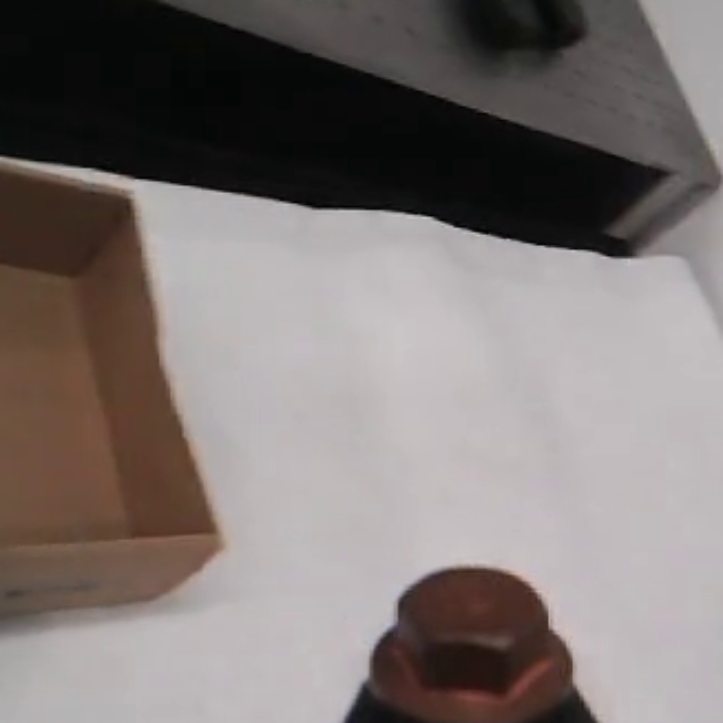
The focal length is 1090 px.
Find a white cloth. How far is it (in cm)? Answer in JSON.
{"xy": [416, 396], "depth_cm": 54.9}
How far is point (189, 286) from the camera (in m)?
0.480
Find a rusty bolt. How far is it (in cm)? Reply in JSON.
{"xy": [469, 657], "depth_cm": 10.0}
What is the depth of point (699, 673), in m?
0.601
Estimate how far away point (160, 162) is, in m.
0.519
